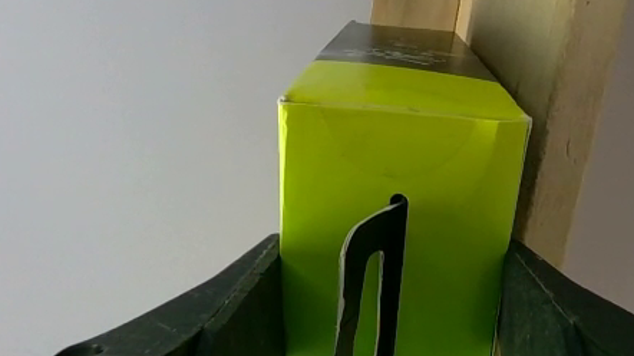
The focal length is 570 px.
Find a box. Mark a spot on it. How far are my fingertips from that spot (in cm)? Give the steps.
Where the fingertips would meet: at (383, 242), depth ≈ 14.9 cm
Box: at (402, 134), depth ≈ 11.5 cm
Forward = object depth − fingertip depth = 11.5 − 14.9 = -3.4 cm
Right of the fingertips ≈ 0.5 cm
Down from the fingertips ≈ -2.6 cm
Distance = √(forward² + right² + down²) = √((-3.4)² + 0.5² + (-2.6)²) = 4.3 cm
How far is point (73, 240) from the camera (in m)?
0.410
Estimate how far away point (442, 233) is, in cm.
12.2
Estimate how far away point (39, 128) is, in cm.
39.5
